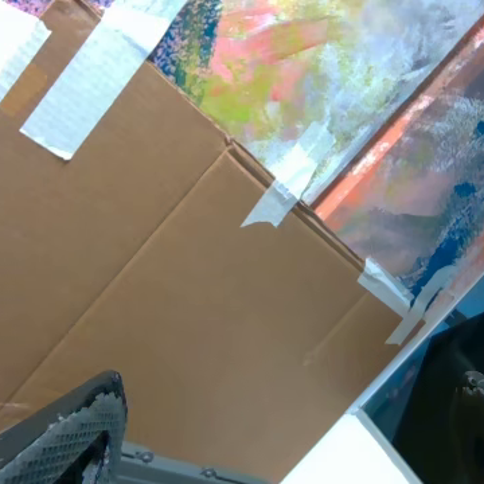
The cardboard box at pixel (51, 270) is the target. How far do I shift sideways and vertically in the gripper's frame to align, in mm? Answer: 249 mm left / 158 mm down
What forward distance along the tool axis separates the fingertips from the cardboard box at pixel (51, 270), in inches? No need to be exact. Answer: 13 in
